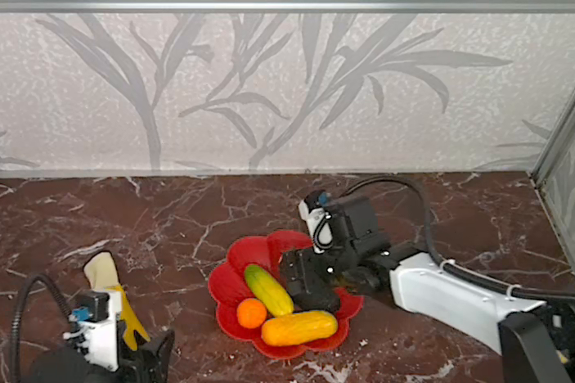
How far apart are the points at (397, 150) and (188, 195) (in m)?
0.442
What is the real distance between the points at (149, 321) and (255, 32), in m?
0.527
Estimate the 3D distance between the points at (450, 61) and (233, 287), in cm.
56.2
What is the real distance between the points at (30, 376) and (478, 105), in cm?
97.0
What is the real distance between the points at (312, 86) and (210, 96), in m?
0.191
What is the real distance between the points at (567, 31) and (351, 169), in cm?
45.2
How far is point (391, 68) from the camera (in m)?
1.095
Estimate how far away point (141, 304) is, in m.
1.045
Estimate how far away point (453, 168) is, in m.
1.257
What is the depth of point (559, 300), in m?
0.547
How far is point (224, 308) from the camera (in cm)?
98.8
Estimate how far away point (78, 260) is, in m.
1.096
